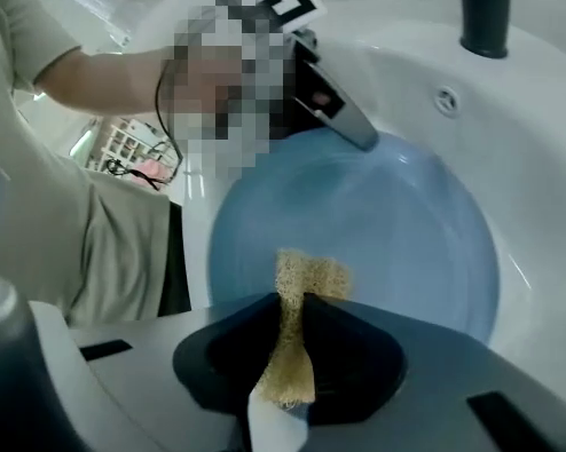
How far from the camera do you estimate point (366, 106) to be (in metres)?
0.20

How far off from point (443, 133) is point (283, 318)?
214 millimetres

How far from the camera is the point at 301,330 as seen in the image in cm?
11.0

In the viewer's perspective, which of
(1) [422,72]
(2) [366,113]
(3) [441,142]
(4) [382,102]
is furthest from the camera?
(2) [366,113]

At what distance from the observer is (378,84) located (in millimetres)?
151

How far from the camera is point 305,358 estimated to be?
11.1 centimetres

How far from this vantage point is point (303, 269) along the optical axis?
12.0cm

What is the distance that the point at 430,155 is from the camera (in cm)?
14.6

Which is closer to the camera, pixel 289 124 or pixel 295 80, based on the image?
pixel 295 80

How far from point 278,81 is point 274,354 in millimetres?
192

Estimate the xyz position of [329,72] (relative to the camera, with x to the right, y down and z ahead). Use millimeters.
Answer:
(72, -245, 210)

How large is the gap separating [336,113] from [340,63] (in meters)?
0.15

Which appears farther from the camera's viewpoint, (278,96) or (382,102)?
(382,102)

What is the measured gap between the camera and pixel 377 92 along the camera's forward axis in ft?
0.53

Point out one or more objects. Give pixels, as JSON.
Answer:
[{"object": "plate", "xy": [383, 226]}, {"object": "sponge", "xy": [308, 277]}]

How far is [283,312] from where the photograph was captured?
0.11m

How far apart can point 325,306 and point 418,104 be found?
7.97 inches

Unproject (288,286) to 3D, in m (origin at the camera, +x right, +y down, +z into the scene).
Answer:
(0.003, 0.041, 0.114)
